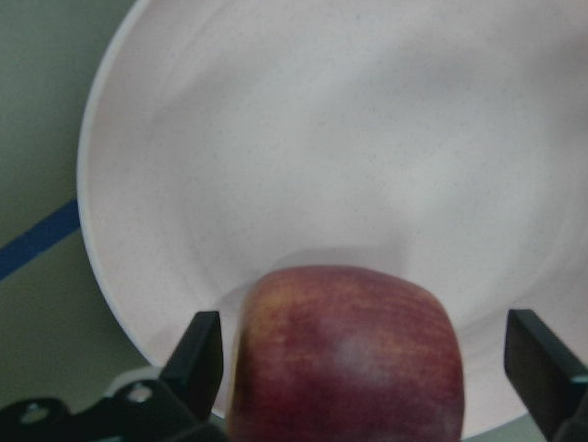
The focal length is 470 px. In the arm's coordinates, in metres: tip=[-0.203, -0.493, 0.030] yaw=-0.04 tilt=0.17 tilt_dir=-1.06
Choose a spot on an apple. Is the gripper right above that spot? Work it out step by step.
Apple: pixel (350, 367)
Spot straight below the gripper: (361, 326)
Error right in the image ≈ -0.009 m
Error up in the image ≈ 0.016 m (as if seen from straight overhead; perspective puts the point's pixel below the landing spot)
Image right, in the arm's axes = (cos(yaw), sin(yaw)) = (cos(-0.04), sin(-0.04)) = (0.999, -0.040)
Image up, in the arm's axes = (-sin(yaw), cos(yaw)) = (0.040, 0.999)
Move = error right × image right + error up × image up = -0.009 × (0.999, -0.040) + 0.016 × (0.040, 0.999) = (-0.008, 0.016) m
Target = tip + move = (-0.203, -0.493) + (-0.008, 0.016) = (-0.211, -0.477) m
Distance to move = √((-0.008)² + 0.016²) = 0.018 m
Lined up (within 0.02 m)? 0.018 < 0.02, so yes
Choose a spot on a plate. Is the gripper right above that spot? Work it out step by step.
Plate: pixel (432, 127)
Spot straight below the gripper: (361, 326)
Error right in the image ≈ 0.027 m
Error up in the image ≈ 0.062 m
Image right, in the arm's axes = (cos(yaw), sin(yaw)) = (cos(-0.04), sin(-0.04)) = (0.999, -0.040)
Image up, in the arm's axes = (-sin(yaw), cos(yaw)) = (0.040, 0.999)
Move = error right × image right + error up × image up = 0.027 × (0.999, -0.040) + 0.062 × (0.040, 0.999) = (0.029, 0.061) m
Target = tip + move = (-0.203, -0.493) + (0.029, 0.061) = (-0.174, -0.432) m
Distance to move = √(0.029² + 0.061²) = 0.068 m
Lined up (within 0.02 m)? 0.068 ≥ 0.02, so no
